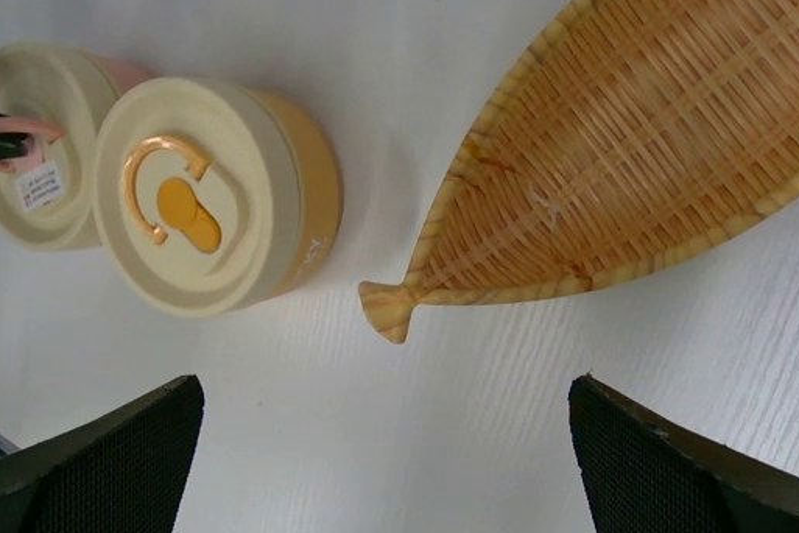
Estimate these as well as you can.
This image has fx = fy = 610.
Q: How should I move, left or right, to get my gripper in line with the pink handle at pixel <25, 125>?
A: left
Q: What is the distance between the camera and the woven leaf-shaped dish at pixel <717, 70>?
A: 233 mm
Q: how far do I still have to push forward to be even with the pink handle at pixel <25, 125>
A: 202 mm
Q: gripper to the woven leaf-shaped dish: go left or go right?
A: right
